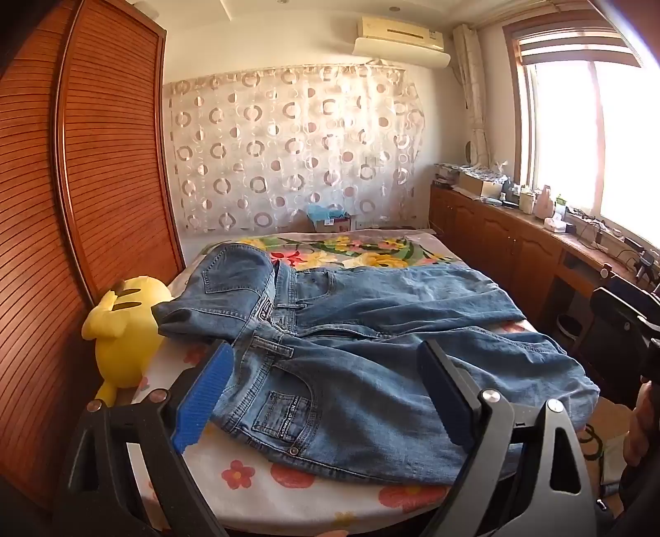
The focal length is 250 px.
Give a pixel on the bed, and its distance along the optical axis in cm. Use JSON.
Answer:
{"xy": [264, 492], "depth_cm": 17.7}

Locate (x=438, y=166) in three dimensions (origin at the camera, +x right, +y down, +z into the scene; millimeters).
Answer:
(1043, -1016, 2001)

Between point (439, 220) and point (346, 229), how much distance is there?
870 millimetres

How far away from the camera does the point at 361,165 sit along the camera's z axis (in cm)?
202.5

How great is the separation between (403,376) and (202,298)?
0.330m

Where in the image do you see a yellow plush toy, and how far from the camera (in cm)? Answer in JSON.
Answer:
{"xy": [124, 331], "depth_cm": 45.2}

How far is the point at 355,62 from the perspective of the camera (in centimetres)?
159.3

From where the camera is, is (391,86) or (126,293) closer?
(126,293)

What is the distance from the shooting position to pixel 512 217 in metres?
1.241

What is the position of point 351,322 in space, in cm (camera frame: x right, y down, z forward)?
(4.1, 6.8, 38.5)

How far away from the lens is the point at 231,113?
5.572 ft

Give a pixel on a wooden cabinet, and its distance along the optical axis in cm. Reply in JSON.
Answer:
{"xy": [519, 245], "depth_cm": 120.9}

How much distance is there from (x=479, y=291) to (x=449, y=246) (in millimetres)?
1766

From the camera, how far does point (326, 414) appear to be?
24.9 cm

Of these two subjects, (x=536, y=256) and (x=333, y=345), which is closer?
(x=333, y=345)

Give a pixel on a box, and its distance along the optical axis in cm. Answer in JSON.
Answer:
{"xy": [330, 221], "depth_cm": 205.5}

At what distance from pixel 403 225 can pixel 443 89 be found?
1.445 meters

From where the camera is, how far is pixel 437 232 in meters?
2.185

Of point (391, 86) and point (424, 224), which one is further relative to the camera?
point (424, 224)

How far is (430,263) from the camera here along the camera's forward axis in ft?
4.040

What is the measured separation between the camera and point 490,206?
1.434 metres

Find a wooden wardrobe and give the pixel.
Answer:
(83, 186)
